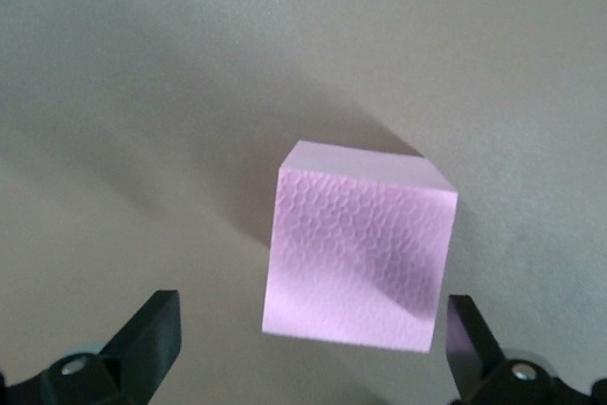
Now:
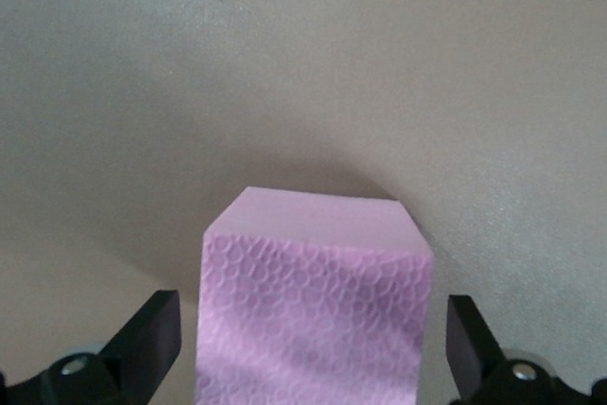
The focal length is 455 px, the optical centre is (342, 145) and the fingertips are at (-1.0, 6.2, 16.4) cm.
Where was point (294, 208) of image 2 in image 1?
[342, 157]
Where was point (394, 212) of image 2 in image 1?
[423, 165]
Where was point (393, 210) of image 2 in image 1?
[422, 163]
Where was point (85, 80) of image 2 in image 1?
[166, 45]
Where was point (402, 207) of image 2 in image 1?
[430, 162]
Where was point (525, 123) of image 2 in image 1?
[537, 95]
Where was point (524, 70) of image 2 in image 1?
[539, 50]
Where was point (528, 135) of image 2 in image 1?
[539, 105]
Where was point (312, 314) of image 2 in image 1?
[360, 235]
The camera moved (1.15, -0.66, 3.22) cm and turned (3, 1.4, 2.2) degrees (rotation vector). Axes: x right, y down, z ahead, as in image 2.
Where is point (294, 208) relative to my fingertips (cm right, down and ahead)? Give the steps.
In image 1: (342, 157)
Lens distortion: small
With the camera's turn undone = (342, 157) rotated by (-3, -1.4, -2.2) degrees = (332, 181)
Shift in x = 332 - 294 = 38 px
Pixels from centre = 332 - 342 = -10 px
Depth = (focal length × move right - pixels from centre × move ahead) / shift = (455 × 1.15 - (-10) × 3.22) / 38 = (523.25 - (-32.2)) / 38 = 555.45 / 38 = 14.6 cm
Right of the camera = (x - centre x) × depth / focal length = (294 - 342) × 14.6 / 455 = -1.5 cm
Down from the camera = (y - centre y) × depth / focal length = (208 - 145) × 14.6 / 455 = 2.0 cm
From the fingertips = (right, down, depth) - fingertips = (-1.5, 2.0, 14.6) - (-1.0, 6.2, 16.4) = (-0.5, -4.2, -1.8) cm
Would the fingertips close on that exact spot? no
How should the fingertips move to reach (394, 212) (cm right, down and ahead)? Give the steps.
In image 1: (423, 165)
Lens distortion: small
With the camera's turn undone = (423, 165) rotated by (-3, -1.4, -2.2) degrees = (413, 186)
Shift in y = 186 - 212 = -26 px
Pixels from centre = 186 - 145 = 41 px
Depth = (focal length × move down - pixels from centre × move ahead) / shift = (455 × (-0.66) - 41 × 3.22) / (-26) = (-300.3 - 132.02) / (-26) = -432.32 / (-26) = 16.6 cm
Right of the camera = (x - centre x) × depth / focal length = (394 - 342) × 16.6 / 455 = 1.9 cm
Down from the camera = (y - centre y) × depth / focal length = (212 - 145) × 16.6 / 455 = 2.4 cm
From the fingertips = (right, down, depth) - fingertips = (1.9, 2.4, 16.6) - (-1.0, 6.2, 16.4) = (2.9, -3.8, 0.2) cm
Would the fingertips close on that exact spot? no
